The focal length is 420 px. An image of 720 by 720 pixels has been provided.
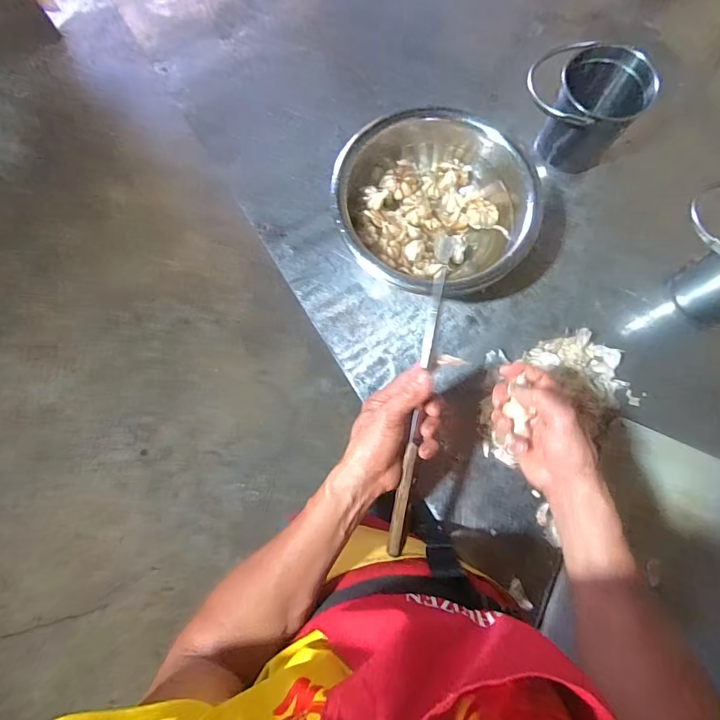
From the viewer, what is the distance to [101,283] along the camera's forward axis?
1.507 metres

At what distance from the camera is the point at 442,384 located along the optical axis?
2.060ft

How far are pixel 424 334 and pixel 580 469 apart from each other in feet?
0.997

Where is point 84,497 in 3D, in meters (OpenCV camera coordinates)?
(-0.842, 0.420, 1.271)

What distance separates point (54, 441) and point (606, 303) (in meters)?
1.514

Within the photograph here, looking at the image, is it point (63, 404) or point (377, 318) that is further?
point (63, 404)

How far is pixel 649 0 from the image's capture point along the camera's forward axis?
833 millimetres

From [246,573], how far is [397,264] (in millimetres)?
446

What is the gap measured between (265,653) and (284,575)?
0.205 ft

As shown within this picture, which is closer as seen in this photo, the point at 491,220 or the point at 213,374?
the point at 491,220

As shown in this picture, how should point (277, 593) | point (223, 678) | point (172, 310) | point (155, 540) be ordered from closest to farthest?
1. point (223, 678)
2. point (277, 593)
3. point (155, 540)
4. point (172, 310)

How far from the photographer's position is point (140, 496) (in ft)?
4.155

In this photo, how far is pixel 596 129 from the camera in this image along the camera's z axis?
62.9 cm

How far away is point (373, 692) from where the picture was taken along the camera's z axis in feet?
0.794

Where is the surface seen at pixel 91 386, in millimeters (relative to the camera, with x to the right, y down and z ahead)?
(-891, 88, 1380)

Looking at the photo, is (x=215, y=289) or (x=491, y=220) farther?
(x=215, y=289)

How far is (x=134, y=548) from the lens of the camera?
1250 mm

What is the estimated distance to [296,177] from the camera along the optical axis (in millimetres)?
706

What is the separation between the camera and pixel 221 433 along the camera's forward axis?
136.7cm

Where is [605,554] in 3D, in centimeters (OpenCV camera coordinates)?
(22.7, 18.0, 38.5)

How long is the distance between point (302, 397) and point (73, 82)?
1.684 meters

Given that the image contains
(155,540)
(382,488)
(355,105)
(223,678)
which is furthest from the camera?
(155,540)

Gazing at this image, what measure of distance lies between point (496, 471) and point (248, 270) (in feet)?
4.107
